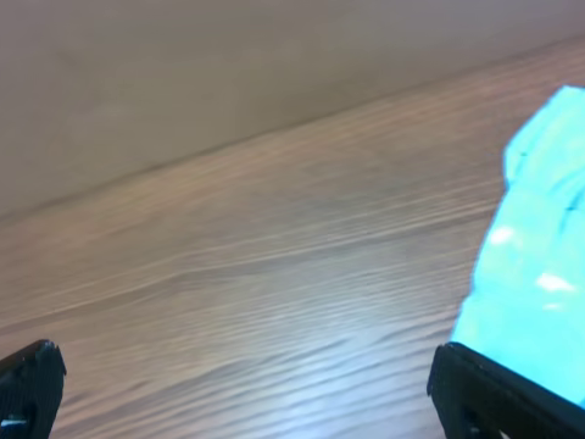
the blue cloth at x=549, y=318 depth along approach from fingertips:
17.2 centimetres
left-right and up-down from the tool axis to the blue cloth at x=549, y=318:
23.2 centimetres right, then 12.5 centimetres down
